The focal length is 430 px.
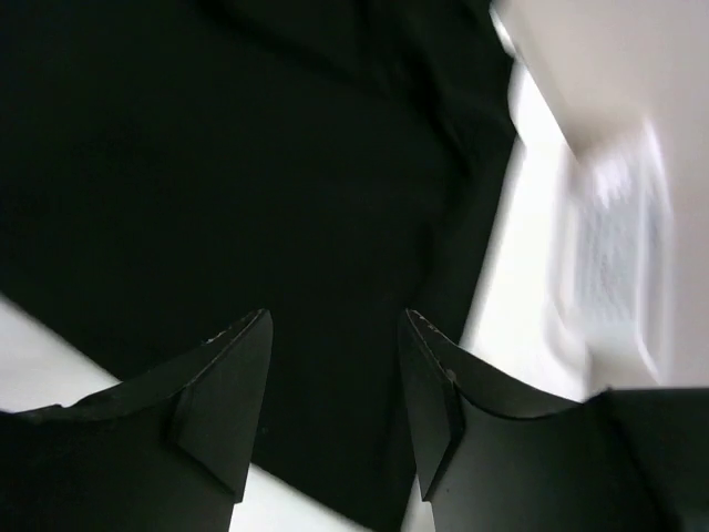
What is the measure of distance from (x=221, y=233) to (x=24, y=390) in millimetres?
114

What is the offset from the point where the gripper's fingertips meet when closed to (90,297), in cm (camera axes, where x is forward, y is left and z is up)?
(4.2, 11.0, 0.5)

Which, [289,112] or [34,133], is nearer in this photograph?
[34,133]

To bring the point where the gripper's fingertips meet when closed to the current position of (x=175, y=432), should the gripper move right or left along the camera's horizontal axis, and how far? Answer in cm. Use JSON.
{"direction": "left", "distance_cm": 2.4}

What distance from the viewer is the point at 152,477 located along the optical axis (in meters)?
0.07

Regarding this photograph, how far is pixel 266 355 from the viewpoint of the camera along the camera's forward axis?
14.7 cm

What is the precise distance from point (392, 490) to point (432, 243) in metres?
0.21

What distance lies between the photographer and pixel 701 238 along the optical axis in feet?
2.42

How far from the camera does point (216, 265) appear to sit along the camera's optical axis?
23.7 centimetres

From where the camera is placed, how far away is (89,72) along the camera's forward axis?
0.19 meters

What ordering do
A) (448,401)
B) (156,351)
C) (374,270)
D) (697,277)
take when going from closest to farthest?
(448,401)
(156,351)
(374,270)
(697,277)

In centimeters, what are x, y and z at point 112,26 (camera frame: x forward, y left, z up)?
(20.2, 11.1, 11.6)

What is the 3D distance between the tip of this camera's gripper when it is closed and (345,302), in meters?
0.16

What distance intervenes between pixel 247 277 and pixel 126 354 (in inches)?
2.99

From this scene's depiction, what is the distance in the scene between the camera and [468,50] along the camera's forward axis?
43.5cm

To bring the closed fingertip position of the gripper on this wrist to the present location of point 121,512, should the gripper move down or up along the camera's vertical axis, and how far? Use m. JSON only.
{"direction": "down", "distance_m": 0.018}

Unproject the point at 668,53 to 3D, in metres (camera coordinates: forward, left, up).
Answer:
(0.521, -0.393, 0.266)

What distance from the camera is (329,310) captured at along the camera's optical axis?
297 mm

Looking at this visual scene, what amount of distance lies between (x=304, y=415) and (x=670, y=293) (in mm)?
735

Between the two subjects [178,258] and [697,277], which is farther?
[697,277]

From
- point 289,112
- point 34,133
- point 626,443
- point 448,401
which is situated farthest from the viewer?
point 289,112

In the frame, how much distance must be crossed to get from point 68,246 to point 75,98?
0.07 meters

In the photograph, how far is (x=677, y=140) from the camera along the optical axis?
25.63 inches

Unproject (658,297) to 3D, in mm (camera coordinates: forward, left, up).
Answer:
(728, -533, -43)

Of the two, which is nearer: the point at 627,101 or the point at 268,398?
the point at 268,398

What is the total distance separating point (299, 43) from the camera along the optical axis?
284 mm

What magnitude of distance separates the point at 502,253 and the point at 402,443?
0.841 ft
